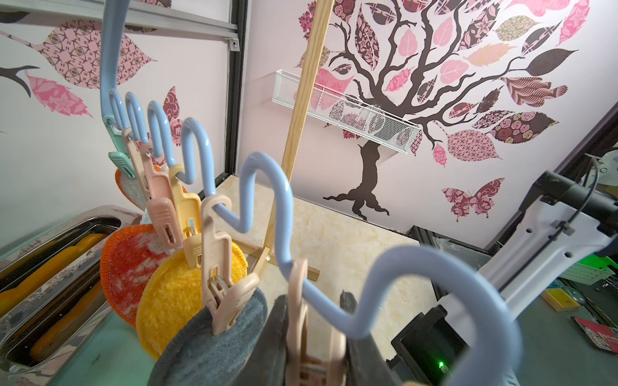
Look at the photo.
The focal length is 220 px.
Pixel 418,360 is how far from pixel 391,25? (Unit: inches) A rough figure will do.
Close to 26 in.
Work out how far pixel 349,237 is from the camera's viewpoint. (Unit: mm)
It's about 690 mm away.
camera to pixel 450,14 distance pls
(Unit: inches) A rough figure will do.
It's about 21 in away.
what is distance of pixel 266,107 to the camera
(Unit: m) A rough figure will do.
Depth: 0.74 m.
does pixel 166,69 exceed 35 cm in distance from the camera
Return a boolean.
True
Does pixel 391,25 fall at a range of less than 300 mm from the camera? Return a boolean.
False
